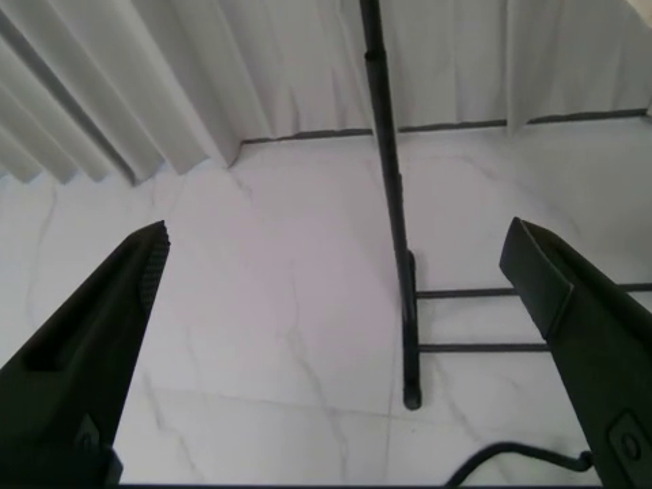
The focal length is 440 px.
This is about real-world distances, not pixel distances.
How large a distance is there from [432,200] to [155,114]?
36.10 inches

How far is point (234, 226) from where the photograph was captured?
4.629 ft

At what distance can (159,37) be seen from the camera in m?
1.18

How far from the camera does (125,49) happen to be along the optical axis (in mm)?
1227

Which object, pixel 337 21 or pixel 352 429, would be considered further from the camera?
pixel 337 21

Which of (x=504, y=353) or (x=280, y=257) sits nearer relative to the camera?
(x=504, y=353)

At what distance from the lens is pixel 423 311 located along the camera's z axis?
1.14 m

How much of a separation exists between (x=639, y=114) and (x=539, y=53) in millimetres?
373

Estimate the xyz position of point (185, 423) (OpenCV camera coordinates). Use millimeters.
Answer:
(-355, 451, 1084)

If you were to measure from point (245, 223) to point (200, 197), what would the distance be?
0.726 ft

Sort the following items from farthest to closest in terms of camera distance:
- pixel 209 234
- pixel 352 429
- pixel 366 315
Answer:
pixel 209 234, pixel 366 315, pixel 352 429

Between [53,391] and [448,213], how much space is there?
1.24 metres

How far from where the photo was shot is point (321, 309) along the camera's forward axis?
1191mm

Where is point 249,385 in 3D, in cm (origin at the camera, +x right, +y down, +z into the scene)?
(-19.7, 35.9, 110.9)

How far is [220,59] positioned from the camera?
1.33 metres

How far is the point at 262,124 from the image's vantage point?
5.022ft

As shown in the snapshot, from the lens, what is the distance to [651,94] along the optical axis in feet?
4.20

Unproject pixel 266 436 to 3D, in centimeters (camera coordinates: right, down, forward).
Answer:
(-14.1, 45.6, 103.1)

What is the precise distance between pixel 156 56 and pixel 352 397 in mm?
1063

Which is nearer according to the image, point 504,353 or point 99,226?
point 504,353

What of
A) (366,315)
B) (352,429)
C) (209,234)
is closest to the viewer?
(352,429)

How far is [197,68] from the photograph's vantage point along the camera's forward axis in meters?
1.33

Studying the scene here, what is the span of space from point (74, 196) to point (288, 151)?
857 millimetres
